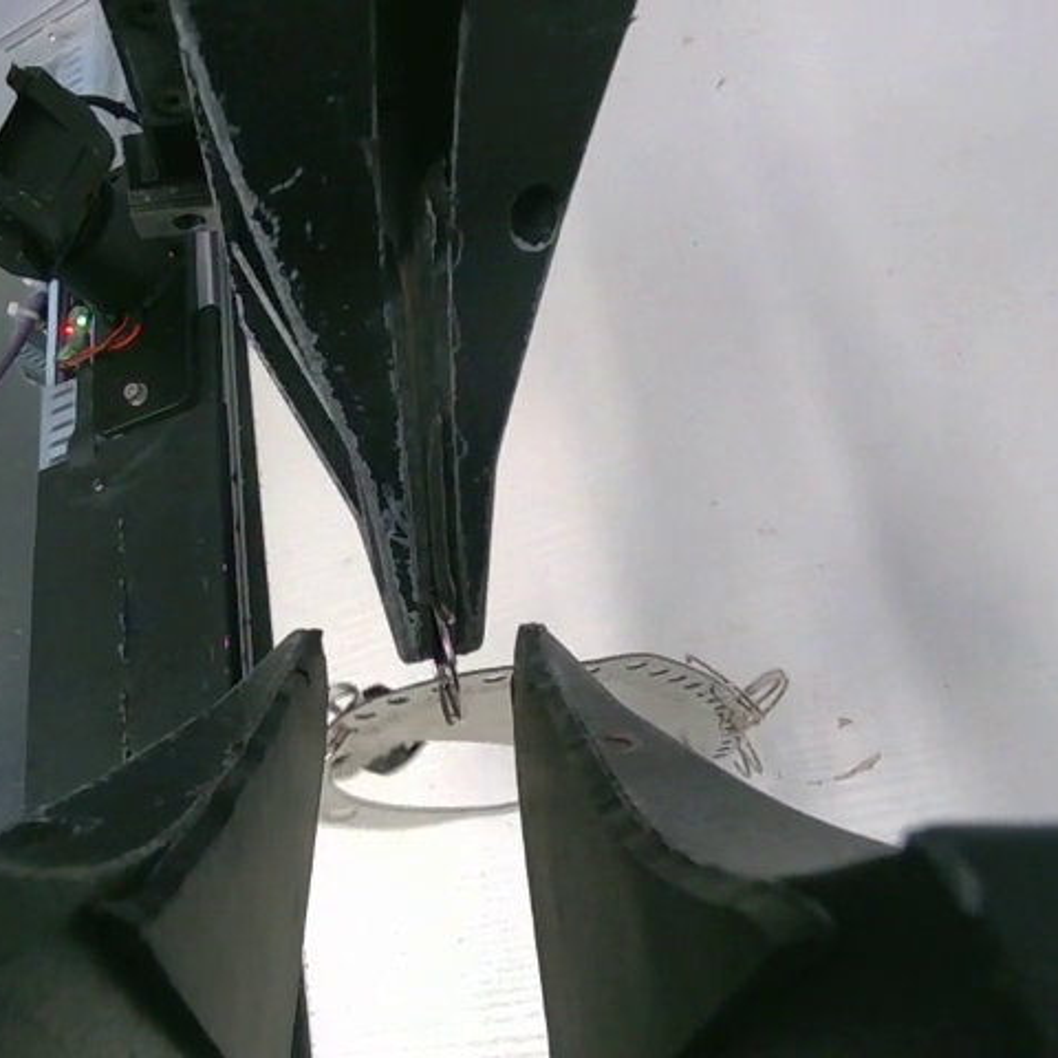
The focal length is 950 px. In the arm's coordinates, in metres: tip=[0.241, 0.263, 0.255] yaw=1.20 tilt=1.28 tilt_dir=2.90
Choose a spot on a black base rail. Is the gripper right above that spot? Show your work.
Black base rail: at (139, 552)
Going straight down, the gripper lands at: (691, 798)
Offset right in the picture: about -0.273 m
Offset up in the picture: about 0.139 m
Picture right, in the arm's axes = (cos(yaw), sin(yaw)) = (cos(1.20), sin(1.20)) = (0.362, 0.932)
Picture up, in the arm's axes = (-sin(yaw), cos(yaw)) = (-0.932, 0.362)
Move = offset right * picture right + offset up * picture up = -0.273 * (0.362, 0.932) + 0.139 * (-0.932, 0.362) = (-0.228, -0.204) m
Goal = tip + move = (0.241, 0.263) + (-0.228, -0.204) = (0.013, 0.059) m
Length of the move = sqrt((-0.228)^2 + (-0.204)^2) = 0.306 m
Lined up (within 0.02 m)? 0.306 >= 0.02, so no
